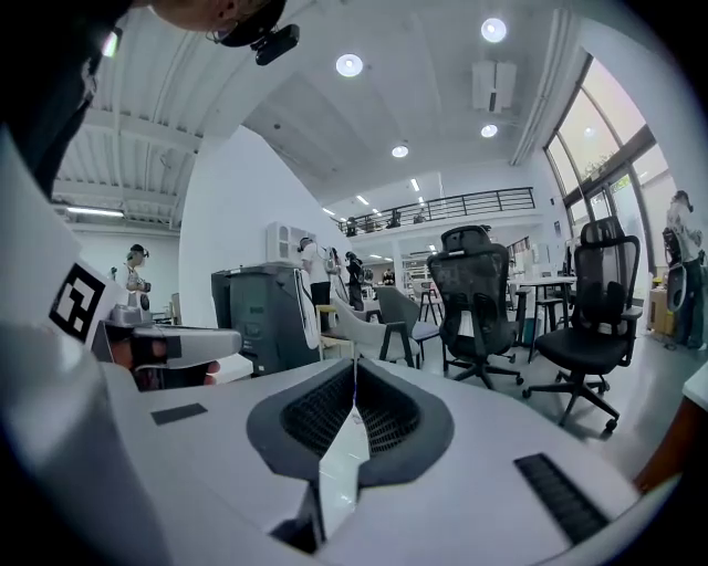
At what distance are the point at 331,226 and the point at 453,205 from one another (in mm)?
4194

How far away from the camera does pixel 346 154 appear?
17.906 ft

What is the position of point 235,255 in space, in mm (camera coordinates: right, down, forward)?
(-1672, -307, 2017)

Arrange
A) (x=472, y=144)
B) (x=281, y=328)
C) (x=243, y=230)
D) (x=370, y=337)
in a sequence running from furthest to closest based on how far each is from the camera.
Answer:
(x=472, y=144)
(x=243, y=230)
(x=281, y=328)
(x=370, y=337)

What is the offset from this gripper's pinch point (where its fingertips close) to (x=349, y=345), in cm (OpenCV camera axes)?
(-4.9, 50.0, 120.6)

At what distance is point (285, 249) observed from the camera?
259.7 cm

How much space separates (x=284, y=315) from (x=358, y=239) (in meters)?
5.636

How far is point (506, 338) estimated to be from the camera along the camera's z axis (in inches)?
28.95

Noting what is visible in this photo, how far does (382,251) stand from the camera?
22.023 ft

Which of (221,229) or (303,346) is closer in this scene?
(303,346)

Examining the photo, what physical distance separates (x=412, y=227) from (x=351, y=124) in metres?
3.946

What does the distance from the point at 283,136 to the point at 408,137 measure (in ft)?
13.741

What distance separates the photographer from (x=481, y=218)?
4.214 m

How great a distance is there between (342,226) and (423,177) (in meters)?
3.887

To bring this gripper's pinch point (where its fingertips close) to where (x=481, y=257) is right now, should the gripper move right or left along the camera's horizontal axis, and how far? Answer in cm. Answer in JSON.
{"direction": "right", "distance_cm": 68.7}

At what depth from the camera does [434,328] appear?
1294 mm

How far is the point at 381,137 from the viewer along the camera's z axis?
4625 millimetres

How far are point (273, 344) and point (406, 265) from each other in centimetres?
584.3

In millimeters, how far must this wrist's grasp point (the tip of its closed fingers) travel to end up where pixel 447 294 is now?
1123

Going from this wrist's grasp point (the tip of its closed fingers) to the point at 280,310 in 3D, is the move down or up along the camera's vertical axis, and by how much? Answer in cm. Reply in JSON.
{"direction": "down", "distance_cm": 19.1}

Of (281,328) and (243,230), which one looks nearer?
(281,328)

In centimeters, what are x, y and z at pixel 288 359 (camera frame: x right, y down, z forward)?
(-52.4, 63.5, 117.0)

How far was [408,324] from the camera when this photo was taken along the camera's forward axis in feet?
3.686

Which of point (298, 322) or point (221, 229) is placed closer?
point (298, 322)

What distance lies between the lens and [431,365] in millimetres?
1442

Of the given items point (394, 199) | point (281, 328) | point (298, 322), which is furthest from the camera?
point (394, 199)

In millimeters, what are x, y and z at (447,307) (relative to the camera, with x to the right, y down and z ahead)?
(631, 206, 1061)
